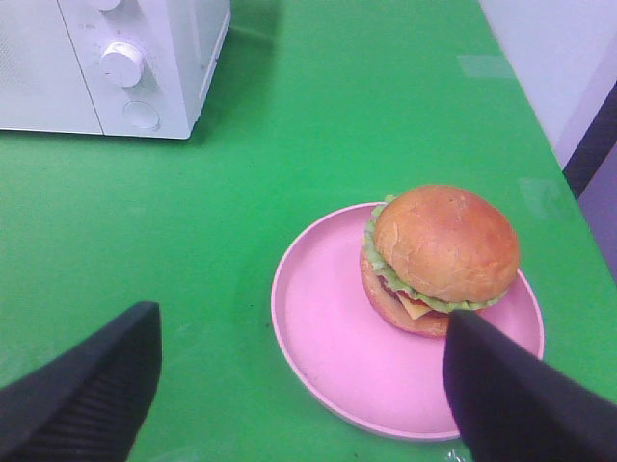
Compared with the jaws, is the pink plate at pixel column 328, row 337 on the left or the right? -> Right
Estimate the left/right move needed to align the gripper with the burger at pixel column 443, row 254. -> Right 9.5 cm
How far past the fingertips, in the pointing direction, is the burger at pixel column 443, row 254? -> Around 19.3 cm
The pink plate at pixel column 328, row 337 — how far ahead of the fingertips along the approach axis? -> Around 21.6 cm
